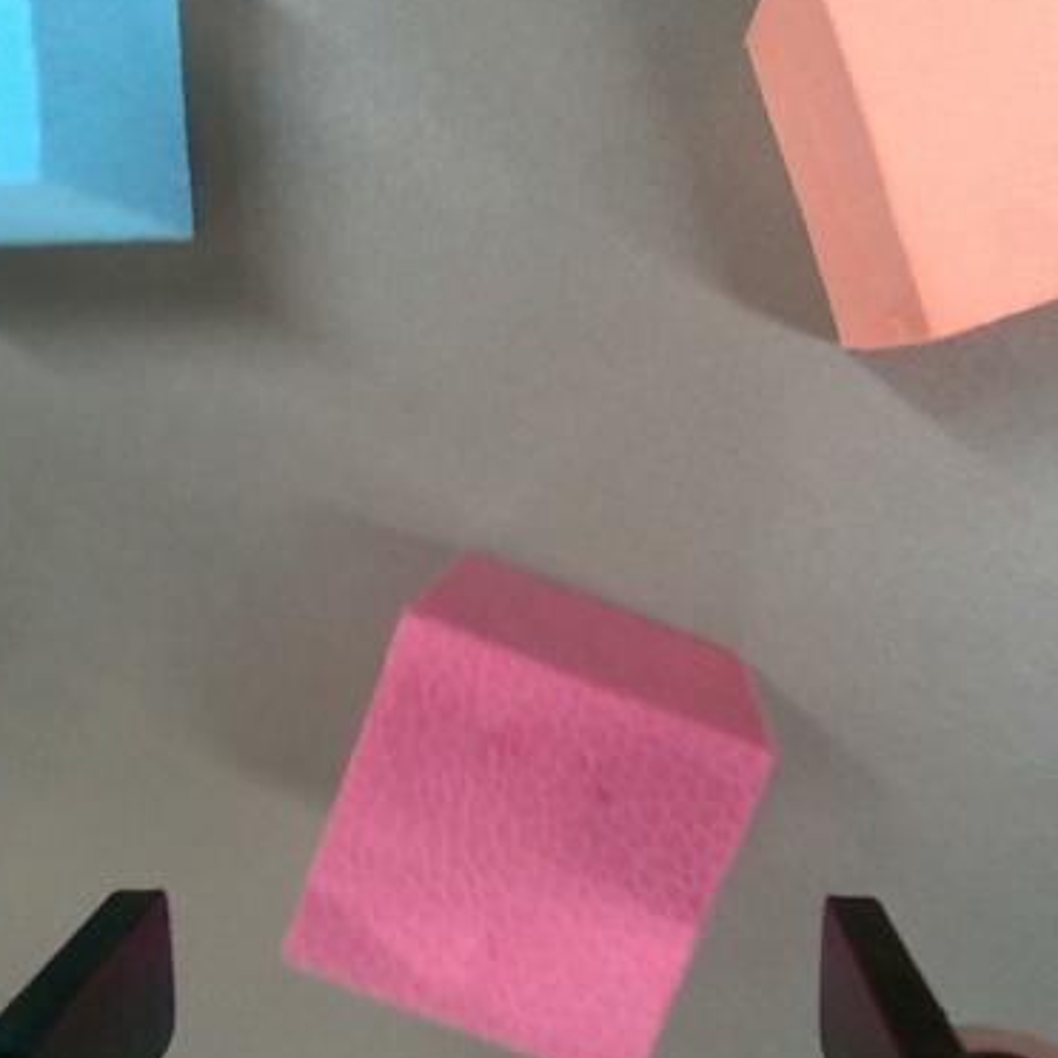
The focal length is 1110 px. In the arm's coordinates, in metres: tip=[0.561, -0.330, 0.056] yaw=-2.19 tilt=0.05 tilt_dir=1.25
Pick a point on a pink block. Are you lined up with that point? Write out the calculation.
Pink block: at (551, 785)
Spot straight below the gripper: (498, 944)
Gap right in the picture ≈ 0.008 m
Gap up in the picture ≈ 0.024 m
Picture right, in the arm's axes = (cos(yaw), sin(yaw)) = (cos(-2.19), sin(-2.19)) = (-0.580, -0.814)
Picture up, in the arm's axes = (-sin(yaw), cos(yaw)) = (0.814, -0.580)
Move = gap right × picture right + gap up × picture up = 0.008 × (-0.580, -0.814) + 0.024 × (0.814, -0.580) = (0.015, -0.020) m
Target = tip + move = (0.561, -0.330) + (0.015, -0.020) = (0.576, -0.350) m
Distance to move = √(0.015² + (-0.020)²) = 0.025 m
Lined up (within 0.02 m)? 0.025 ≥ 0.02, so no
